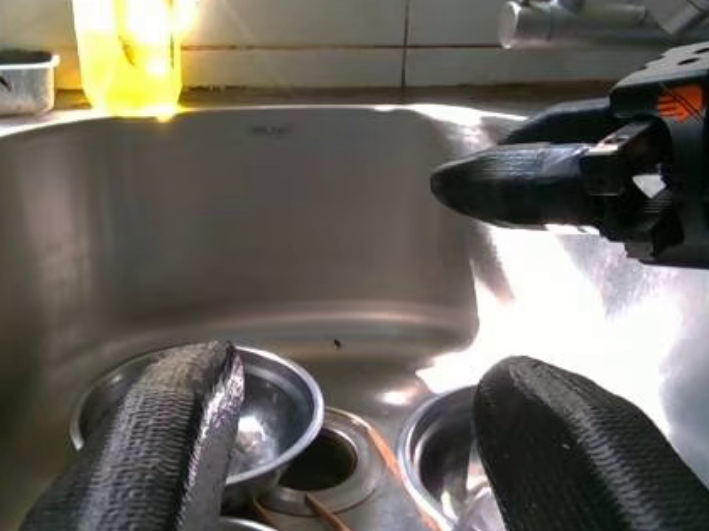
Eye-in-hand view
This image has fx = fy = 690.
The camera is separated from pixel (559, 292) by 20.0 in.
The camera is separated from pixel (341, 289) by 22.7 in.
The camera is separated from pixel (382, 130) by 21.2 in.
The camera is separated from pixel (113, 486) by 2.4 in.
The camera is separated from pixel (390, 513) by 16.6 in.
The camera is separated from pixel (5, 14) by 20.2 in.
